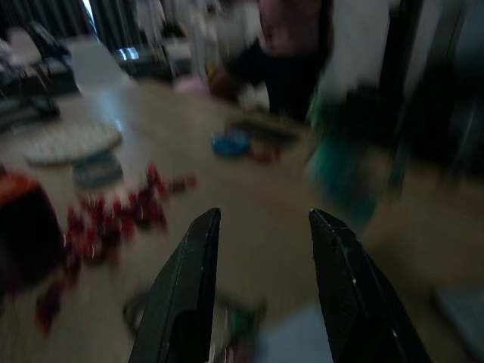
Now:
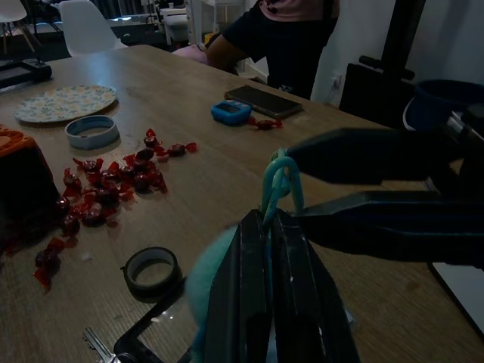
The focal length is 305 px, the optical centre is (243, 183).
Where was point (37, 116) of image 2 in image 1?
[45, 156]
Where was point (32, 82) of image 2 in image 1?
[42, 122]
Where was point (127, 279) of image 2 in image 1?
[126, 318]
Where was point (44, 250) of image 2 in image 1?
[46, 293]
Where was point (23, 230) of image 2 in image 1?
[25, 271]
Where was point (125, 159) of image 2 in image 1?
[127, 195]
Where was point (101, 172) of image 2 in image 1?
[104, 210]
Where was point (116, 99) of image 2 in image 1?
[121, 136]
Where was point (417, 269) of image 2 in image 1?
[419, 301]
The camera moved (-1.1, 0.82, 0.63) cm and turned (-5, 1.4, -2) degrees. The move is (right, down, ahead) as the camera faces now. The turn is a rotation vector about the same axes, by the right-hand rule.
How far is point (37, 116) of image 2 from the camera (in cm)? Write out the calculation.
In image 1: (45, 156)
Lens distortion: small
Without the rotation = (45, 156) rotated by (5, -1.4, 2) degrees = (33, 121)
Parallax in y = 121 − 116 = 5 px, too small to triangulate
Depth ≈ 55.9 cm
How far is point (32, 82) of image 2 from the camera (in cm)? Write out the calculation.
In image 1: (42, 122)
Lens distortion: small
Without the rotation = (42, 122) rotated by (5, -1.4, 2) degrees = (29, 85)
Parallax in x = 29 − 32 = -3 px, too small to triangulate
Depth ≈ 73.1 cm
